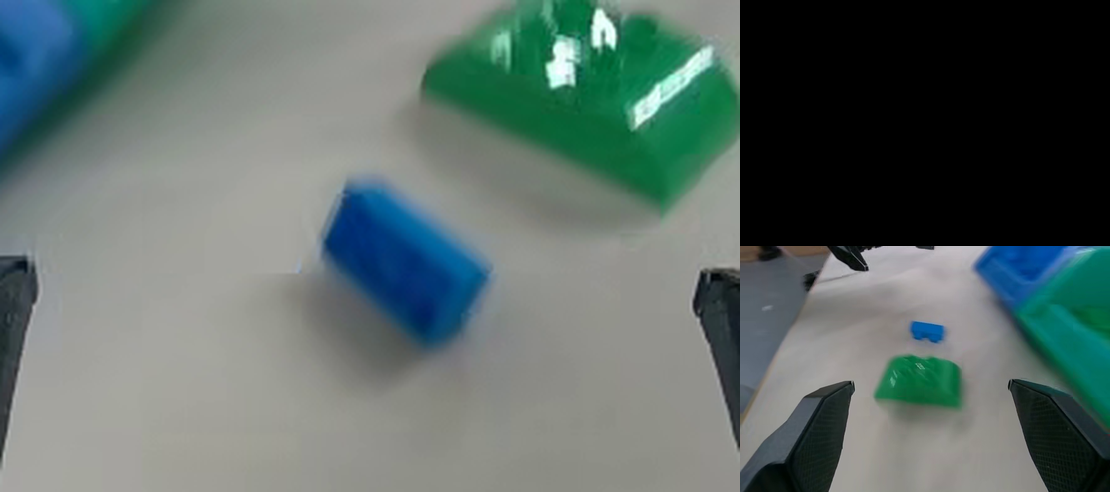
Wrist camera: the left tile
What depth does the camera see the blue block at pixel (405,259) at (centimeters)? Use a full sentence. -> From where the picture was taken, the blue block at pixel (405,259) is about 17.4 centimeters away.
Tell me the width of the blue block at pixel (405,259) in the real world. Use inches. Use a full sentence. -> The span of the blue block at pixel (405,259) from edge to edge is 0.7 inches.
